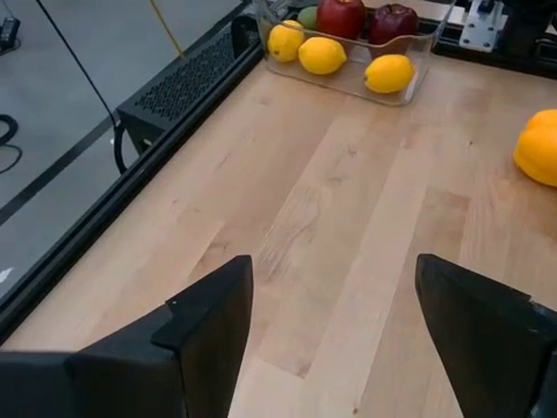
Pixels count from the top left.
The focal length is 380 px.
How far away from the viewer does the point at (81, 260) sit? 15 inches.
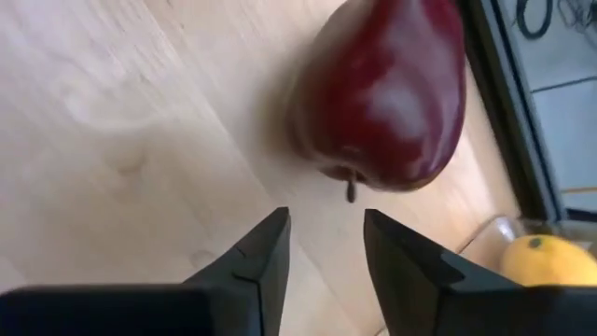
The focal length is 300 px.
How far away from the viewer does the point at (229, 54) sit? 5 inches.
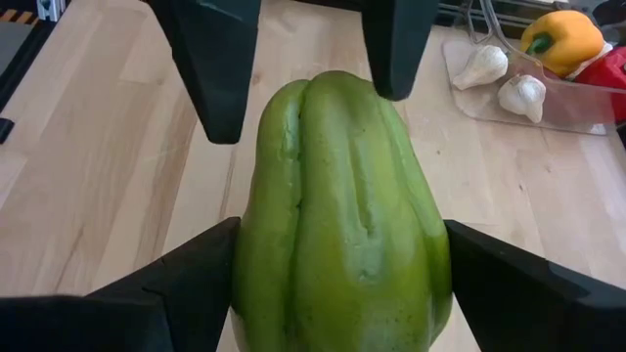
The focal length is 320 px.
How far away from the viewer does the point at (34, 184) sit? 11 inches.
